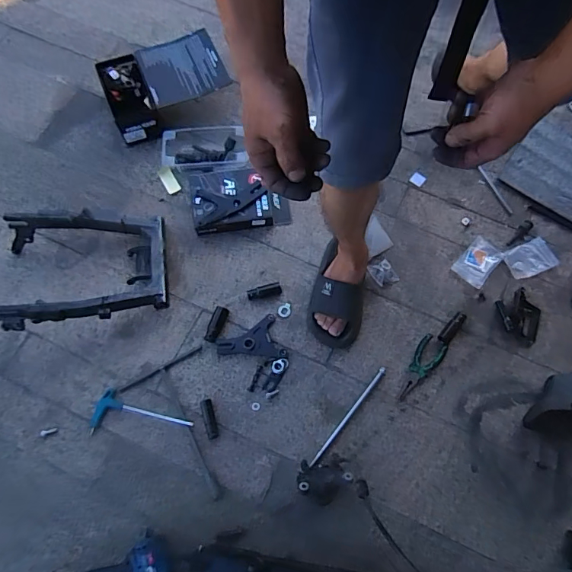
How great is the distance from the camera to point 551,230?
988 millimetres

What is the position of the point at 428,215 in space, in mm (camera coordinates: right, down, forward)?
(341, -168, 1020)

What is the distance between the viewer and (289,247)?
3.270 feet

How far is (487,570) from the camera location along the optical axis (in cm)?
73.6

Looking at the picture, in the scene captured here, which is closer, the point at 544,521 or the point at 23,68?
the point at 544,521

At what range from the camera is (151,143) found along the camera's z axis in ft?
3.605

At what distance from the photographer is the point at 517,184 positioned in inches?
41.17

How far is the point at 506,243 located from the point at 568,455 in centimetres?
47.0

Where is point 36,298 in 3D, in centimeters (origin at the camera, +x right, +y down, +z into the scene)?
(-52.8, 2.8, 96.4)

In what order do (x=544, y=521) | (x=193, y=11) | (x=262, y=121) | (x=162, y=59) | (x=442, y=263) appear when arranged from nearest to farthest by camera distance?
(x=262, y=121) → (x=544, y=521) → (x=442, y=263) → (x=162, y=59) → (x=193, y=11)

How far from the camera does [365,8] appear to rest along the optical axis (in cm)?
48.4

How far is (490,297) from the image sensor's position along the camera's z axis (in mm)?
933

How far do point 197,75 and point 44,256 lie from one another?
0.545 meters

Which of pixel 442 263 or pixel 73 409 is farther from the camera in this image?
pixel 442 263

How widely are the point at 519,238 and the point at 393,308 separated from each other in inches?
13.90

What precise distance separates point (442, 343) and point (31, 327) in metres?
0.855

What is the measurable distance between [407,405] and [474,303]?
275 mm

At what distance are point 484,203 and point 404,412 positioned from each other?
54.2cm

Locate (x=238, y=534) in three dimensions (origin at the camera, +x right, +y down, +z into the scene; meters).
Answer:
(-0.086, 0.452, 0.783)

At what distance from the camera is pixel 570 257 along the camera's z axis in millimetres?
958

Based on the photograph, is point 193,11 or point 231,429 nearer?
point 231,429

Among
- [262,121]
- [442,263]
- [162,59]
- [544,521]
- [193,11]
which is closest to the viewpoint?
[262,121]

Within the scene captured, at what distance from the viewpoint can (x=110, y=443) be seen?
2.808 feet
